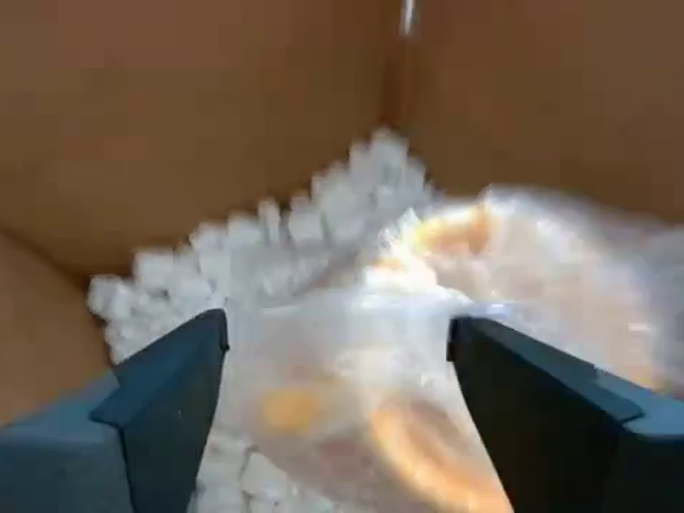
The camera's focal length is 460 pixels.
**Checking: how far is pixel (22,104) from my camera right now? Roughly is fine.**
18 cm

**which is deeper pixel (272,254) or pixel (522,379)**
pixel (272,254)

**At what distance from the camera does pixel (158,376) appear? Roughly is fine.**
7 cm

